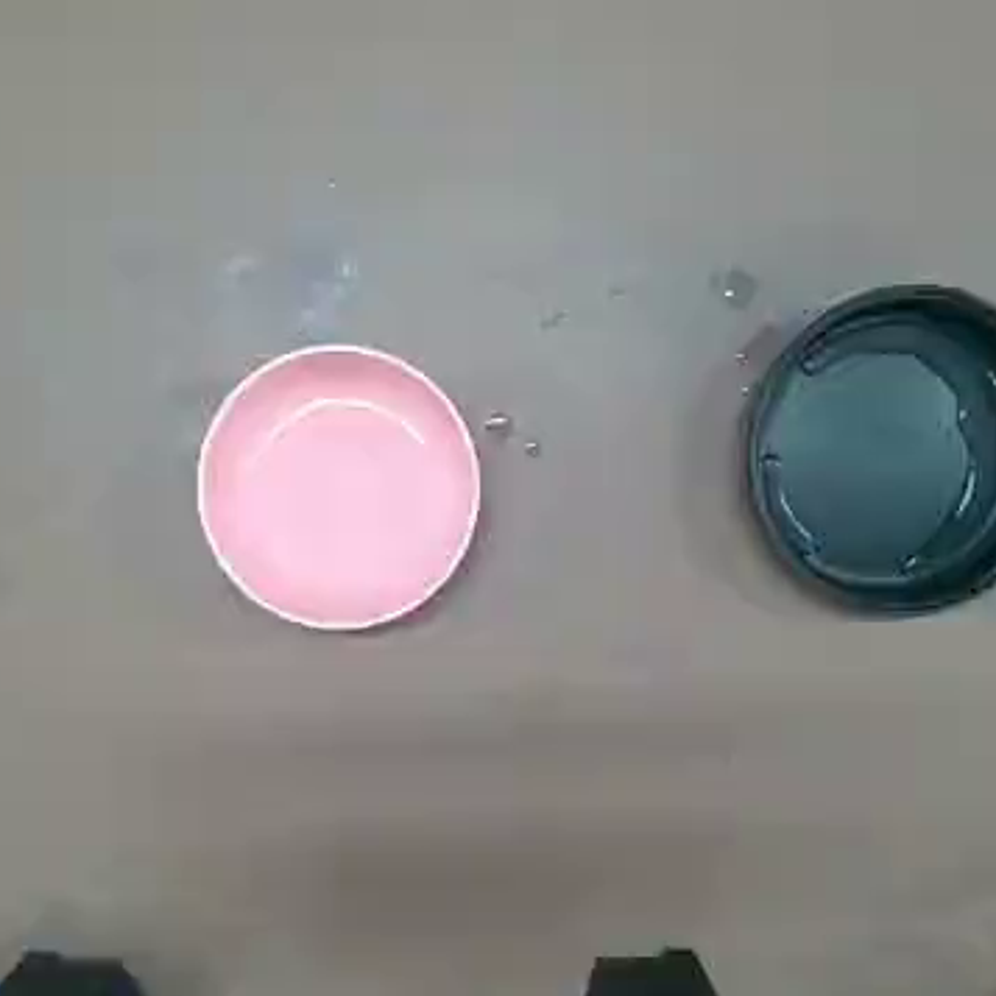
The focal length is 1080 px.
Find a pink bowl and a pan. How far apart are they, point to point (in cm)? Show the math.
Pink bowl: pixel (341, 467), depth ≈ 55.2 cm
Pan: pixel (916, 447), depth ≈ 56.6 cm
Difference across the image ≈ 30.2 cm
Depth difference = 56.6 − 55.2 = 1.4 cm
Distance = √(difference across the image² + depth difference²) = √(30.2² + 1.4²) = 30.2 cm
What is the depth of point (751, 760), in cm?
58.9
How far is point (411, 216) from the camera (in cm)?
55.2
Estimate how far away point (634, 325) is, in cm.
55.9
